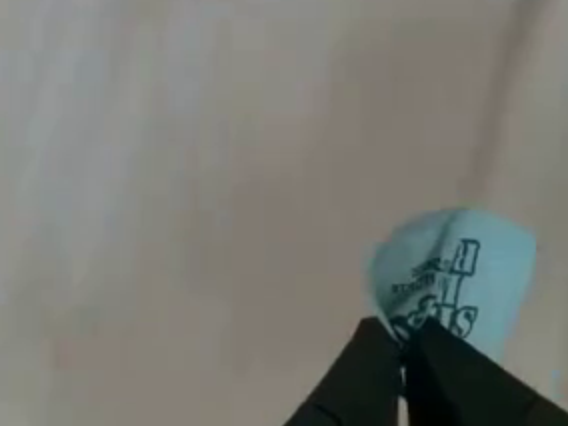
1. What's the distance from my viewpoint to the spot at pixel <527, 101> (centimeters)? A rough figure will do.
The depth is 18 centimeters.
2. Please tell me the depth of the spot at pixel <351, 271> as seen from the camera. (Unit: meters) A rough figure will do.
0.18 meters.
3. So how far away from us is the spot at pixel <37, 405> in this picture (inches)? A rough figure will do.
I'd estimate 7 inches.
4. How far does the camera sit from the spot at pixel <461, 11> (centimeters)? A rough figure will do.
I'd estimate 18 centimeters.
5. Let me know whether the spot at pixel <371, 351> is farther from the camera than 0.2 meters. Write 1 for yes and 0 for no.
0
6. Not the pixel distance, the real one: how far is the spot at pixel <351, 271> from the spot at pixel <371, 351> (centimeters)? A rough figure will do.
It's about 9 centimeters.
